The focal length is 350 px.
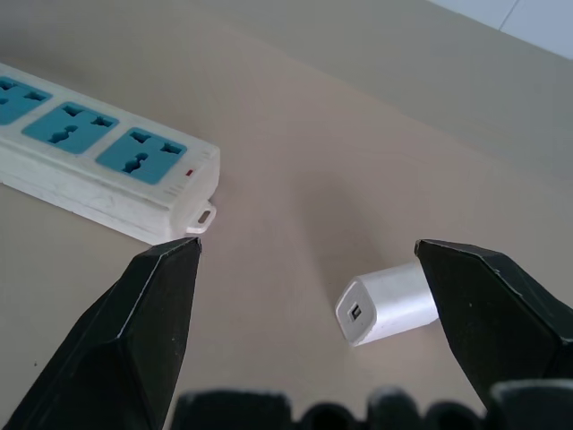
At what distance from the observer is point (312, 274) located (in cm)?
21.0

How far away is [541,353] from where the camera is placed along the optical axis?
6.0cm

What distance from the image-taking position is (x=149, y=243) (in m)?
0.192

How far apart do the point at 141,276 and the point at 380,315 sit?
11.9 centimetres

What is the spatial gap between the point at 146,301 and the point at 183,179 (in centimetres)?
12.7

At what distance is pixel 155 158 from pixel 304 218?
0.333 feet

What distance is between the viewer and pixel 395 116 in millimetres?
356

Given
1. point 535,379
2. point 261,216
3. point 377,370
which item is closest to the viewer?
point 535,379

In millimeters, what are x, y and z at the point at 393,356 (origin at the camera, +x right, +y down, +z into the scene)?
(59, 74, 185)

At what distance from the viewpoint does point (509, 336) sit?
6.6 cm

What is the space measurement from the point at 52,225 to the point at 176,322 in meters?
0.150

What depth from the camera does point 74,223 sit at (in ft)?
0.636

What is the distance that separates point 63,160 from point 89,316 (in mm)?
143

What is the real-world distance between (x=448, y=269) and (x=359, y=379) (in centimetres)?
11.1

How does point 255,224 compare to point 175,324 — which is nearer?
point 175,324

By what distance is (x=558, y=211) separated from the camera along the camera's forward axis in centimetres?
31.3

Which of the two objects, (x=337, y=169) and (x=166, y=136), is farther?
(x=337, y=169)

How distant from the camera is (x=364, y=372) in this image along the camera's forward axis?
177mm

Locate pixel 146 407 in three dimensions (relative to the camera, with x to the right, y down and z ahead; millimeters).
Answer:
(-25, 35, 64)

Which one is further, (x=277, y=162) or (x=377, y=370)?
(x=277, y=162)

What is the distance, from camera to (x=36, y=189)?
0.192 m

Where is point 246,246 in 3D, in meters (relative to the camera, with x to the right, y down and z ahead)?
(-0.021, 0.019, 0.212)

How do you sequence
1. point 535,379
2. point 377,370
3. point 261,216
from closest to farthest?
1. point 535,379
2. point 377,370
3. point 261,216
